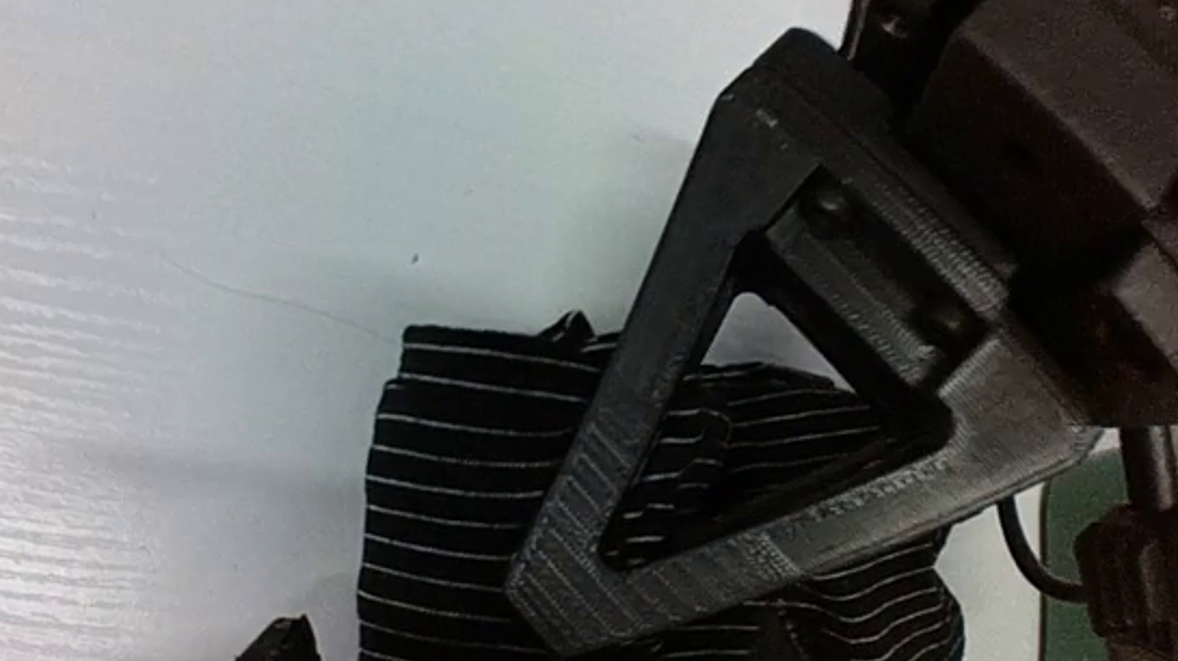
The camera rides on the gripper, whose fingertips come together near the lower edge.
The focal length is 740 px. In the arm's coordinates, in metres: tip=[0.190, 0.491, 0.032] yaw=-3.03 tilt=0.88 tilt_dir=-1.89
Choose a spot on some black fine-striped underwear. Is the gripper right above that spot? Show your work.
Black fine-striped underwear: at (467, 560)
Spot straight below the gripper: (470, 636)
Gap right in the picture ≈ 0.001 m
Gap up in the picture ≈ 0.013 m
Picture right, in the arm's axes = (cos(yaw), sin(yaw)) = (cos(-3.03), sin(-3.03)) = (-0.994, -0.111)
Picture up, in the arm's axes = (-sin(yaw), cos(yaw)) = (0.111, -0.994)
Move = gap right × picture right + gap up × picture up = 0.001 × (-0.994, -0.111) + 0.013 × (0.111, -0.994) = (0.000, -0.013) m
New position = tip + move = (0.190, 0.491) + (0.000, -0.013) = (0.190, 0.478) m
Distance to move = √(0.000² + (-0.013)²) = 0.013 m
Lined up (within 0.02 m)? 0.013 < 0.02, so yes
